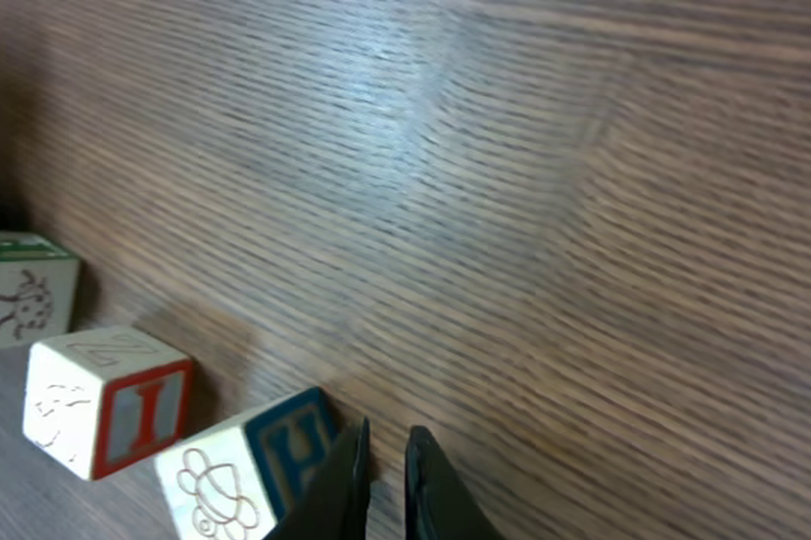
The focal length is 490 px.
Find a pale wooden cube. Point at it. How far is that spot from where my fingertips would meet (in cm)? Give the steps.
Where the fingertips would meet: pixel (385, 448), depth: about 9.5 cm
Pale wooden cube: pixel (109, 376), depth: about 12.3 cm
Ahead = object depth - fingertip depth = 12.3 - 9.5 = 2.8 cm
Right of the fingertips: about -7.0 cm
Down from the fingertips: about -0.7 cm
Total distance = sqrt(ahead^2 + right^2 + down^2) = sqrt(2.8^2 + (-7.0)^2 + (-0.7)^2) = 7.6 cm
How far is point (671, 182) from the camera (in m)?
0.09
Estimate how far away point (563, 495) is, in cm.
10.3
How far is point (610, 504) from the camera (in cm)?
9.9
